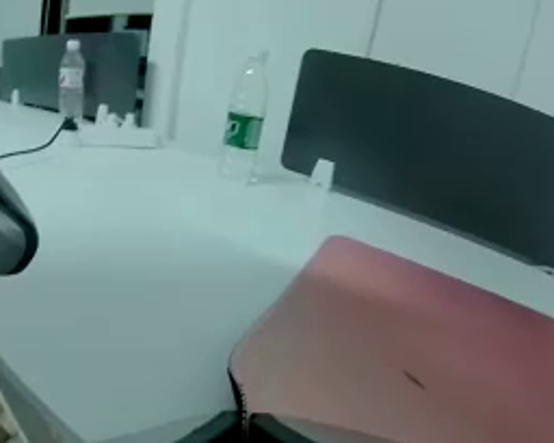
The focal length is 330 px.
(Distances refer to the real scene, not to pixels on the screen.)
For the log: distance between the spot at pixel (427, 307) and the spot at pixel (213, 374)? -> I'd say 24.0 cm.
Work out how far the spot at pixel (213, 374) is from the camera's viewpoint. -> Maybe 19.7 cm.
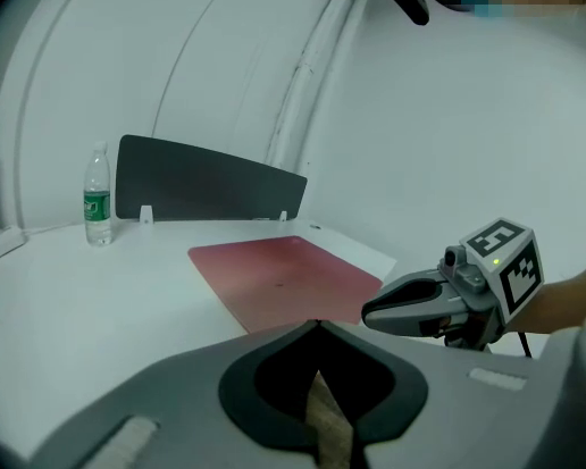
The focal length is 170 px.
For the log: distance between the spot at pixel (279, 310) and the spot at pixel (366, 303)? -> I'd say 17.4 cm.
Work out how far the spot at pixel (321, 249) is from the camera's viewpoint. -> Maybe 65.8 cm.
